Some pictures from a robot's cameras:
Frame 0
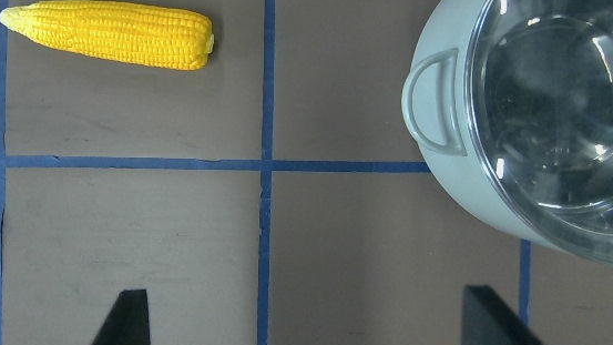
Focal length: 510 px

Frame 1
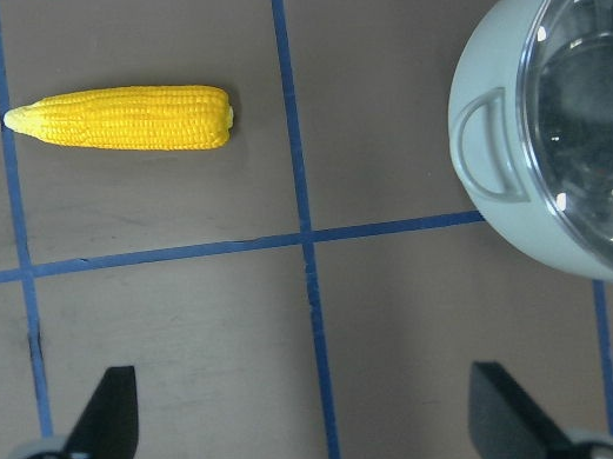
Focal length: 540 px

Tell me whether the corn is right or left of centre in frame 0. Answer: left
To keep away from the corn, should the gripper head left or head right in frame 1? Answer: right
